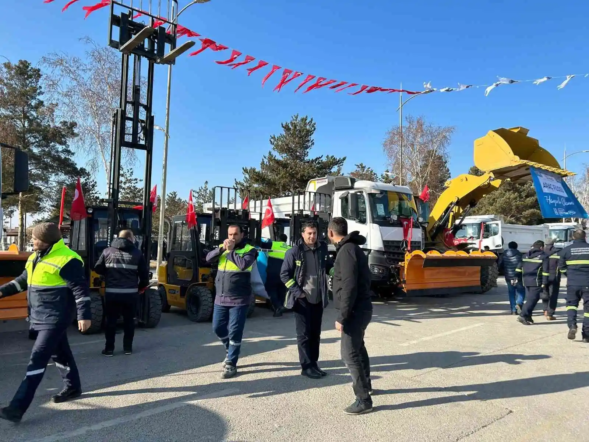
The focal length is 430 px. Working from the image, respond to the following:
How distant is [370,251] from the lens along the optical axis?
10078 millimetres

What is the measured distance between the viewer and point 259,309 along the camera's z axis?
9.88 metres

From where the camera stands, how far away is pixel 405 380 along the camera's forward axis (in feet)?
15.9

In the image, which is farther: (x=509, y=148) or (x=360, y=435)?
(x=509, y=148)

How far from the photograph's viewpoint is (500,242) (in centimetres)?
2173

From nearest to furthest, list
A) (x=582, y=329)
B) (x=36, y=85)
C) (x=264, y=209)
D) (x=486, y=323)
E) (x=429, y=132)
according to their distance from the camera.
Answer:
(x=582, y=329), (x=486, y=323), (x=264, y=209), (x=36, y=85), (x=429, y=132)

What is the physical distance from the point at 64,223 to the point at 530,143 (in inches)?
432

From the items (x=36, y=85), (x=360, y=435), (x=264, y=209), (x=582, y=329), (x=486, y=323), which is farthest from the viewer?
(x=36, y=85)

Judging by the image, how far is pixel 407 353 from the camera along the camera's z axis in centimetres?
601

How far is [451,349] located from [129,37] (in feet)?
23.2

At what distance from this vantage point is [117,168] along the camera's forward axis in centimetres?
699

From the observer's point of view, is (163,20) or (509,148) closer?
(163,20)

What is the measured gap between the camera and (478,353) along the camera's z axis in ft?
19.9

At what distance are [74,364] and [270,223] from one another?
6043 millimetres

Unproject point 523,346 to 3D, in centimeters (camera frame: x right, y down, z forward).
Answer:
(347, 191, 652)

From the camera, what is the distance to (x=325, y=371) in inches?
203

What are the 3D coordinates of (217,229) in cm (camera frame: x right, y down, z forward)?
(-170, 18, 953)

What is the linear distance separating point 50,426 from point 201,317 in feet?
14.8

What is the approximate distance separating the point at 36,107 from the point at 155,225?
10133 mm

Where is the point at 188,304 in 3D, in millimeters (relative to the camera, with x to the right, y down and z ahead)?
(-2095, 1645, 8477)

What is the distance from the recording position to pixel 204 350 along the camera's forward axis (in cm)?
602

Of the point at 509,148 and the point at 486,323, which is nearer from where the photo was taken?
the point at 486,323

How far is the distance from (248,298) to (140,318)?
3.12 metres
